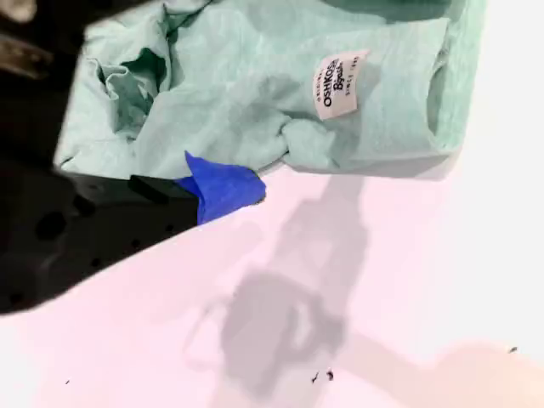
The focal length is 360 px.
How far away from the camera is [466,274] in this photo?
12.9 centimetres

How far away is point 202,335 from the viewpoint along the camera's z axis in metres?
0.174

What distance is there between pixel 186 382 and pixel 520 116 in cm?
18.4

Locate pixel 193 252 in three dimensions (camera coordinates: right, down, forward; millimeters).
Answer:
(-50, 31, 189)

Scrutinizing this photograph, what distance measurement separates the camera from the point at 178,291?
187 mm

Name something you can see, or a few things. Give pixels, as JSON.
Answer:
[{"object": "label", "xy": [341, 81]}, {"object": "bunched tshirt", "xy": [255, 93]}]

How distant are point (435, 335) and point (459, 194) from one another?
5.6 centimetres

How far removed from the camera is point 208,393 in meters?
0.164

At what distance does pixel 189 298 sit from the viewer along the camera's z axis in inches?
7.21

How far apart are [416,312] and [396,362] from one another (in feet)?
0.068

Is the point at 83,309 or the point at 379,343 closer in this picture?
the point at 379,343

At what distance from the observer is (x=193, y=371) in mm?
171

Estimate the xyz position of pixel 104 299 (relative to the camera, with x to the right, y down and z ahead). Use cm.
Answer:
(-10.5, 6.4, 21.0)

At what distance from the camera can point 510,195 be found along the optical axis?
0.419 feet

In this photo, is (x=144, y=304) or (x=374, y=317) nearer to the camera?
(x=374, y=317)

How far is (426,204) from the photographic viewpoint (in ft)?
0.462

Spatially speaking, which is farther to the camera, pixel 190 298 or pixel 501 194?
pixel 190 298

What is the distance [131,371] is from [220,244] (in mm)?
83
